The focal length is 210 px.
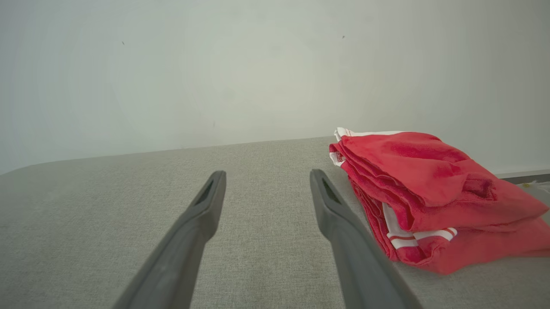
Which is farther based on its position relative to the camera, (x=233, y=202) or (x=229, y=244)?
(x=233, y=202)

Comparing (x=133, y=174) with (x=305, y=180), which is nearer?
(x=305, y=180)

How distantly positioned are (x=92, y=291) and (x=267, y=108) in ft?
1.787

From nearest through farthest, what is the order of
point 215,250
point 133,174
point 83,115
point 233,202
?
1. point 215,250
2. point 233,202
3. point 133,174
4. point 83,115

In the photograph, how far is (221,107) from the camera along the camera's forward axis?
619 mm

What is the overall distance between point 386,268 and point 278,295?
156 millimetres

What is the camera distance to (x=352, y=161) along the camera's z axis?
0.253 m

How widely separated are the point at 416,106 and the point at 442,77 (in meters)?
0.098

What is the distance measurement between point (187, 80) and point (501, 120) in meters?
0.985

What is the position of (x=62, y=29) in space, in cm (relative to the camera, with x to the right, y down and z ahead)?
(-55.6, -36.8, 51.0)

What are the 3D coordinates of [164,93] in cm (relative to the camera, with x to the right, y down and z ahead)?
(-31.9, -22.1, 59.5)

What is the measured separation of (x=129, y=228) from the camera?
0.872 feet

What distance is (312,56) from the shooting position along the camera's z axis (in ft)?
1.836

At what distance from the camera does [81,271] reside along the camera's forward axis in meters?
0.220

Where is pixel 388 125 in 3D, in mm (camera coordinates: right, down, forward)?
(352, -143, 656)

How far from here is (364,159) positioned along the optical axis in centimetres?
23.8

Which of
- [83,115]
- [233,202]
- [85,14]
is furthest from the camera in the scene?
[83,115]

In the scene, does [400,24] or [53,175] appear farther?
[400,24]

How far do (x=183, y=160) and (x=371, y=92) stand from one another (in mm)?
539

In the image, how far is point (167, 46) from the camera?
0.539 meters

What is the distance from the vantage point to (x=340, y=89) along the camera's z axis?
0.602m

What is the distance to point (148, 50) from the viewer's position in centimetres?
54.2

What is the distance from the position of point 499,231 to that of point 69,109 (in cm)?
96.5
